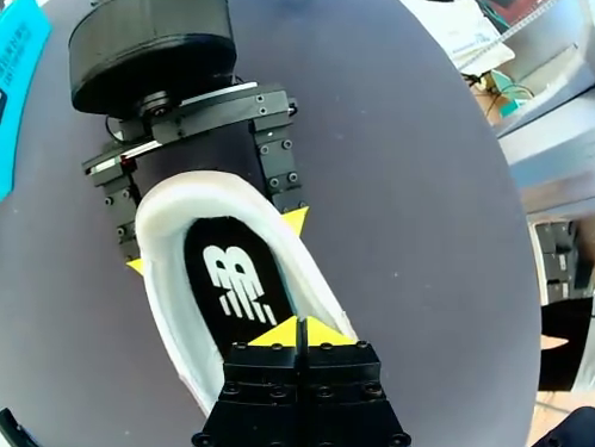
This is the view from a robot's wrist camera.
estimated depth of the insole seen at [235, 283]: 0.153 metres
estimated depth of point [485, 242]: 0.240 metres
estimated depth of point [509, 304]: 0.237 metres
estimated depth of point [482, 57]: 0.735 metres
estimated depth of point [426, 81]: 0.261 metres
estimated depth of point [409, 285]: 0.213 metres
